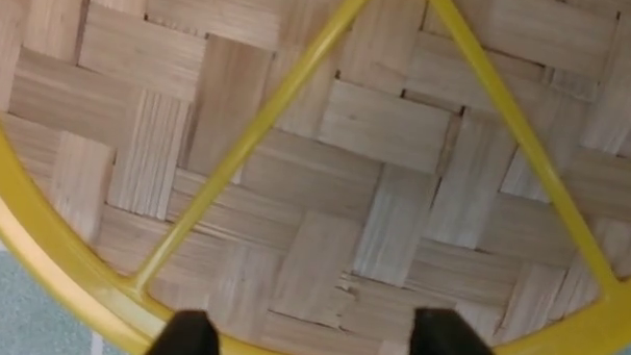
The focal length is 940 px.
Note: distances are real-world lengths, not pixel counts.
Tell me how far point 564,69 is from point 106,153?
4.11 inches

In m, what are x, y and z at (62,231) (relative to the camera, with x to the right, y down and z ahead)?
(-0.058, 0.012, 0.215)

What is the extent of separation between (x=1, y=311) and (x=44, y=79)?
6.3 cm

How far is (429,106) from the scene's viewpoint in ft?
0.68

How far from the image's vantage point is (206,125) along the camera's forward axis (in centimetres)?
20.8

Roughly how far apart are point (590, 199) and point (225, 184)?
85mm

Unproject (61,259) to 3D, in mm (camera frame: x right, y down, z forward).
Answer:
(-58, 19, 216)

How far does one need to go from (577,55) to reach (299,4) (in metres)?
0.06

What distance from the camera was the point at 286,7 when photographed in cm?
20.1

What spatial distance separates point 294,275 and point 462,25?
0.224 ft

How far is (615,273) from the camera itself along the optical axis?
228mm

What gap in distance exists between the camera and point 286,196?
21.3 centimetres

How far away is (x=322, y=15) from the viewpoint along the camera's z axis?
201 millimetres

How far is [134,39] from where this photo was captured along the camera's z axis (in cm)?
20.5

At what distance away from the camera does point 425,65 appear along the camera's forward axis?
204 mm

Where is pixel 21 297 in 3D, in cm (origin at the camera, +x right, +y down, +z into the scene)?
(-7.3, 3.0, 23.5)

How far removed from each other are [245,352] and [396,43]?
0.264ft

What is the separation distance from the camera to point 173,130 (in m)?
0.21
